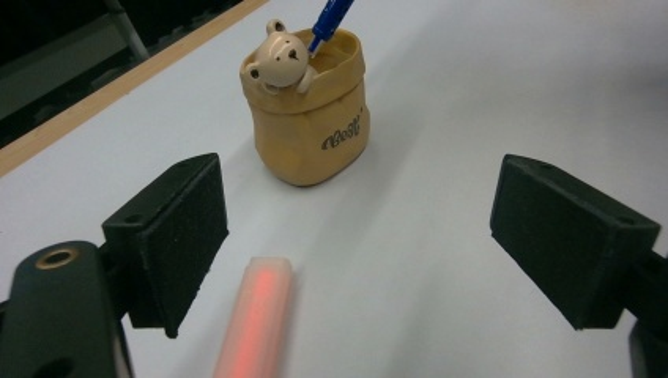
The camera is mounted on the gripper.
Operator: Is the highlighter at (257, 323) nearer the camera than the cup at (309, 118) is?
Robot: yes
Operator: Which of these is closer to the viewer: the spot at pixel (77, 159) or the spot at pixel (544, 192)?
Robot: the spot at pixel (544, 192)
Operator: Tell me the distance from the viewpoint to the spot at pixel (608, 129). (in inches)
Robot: approx. 9.4 inches
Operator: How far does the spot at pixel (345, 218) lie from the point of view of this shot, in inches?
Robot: approx. 8.6 inches
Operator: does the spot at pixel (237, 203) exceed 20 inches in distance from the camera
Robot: no
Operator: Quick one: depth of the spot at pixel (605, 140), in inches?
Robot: approx. 9.1 inches
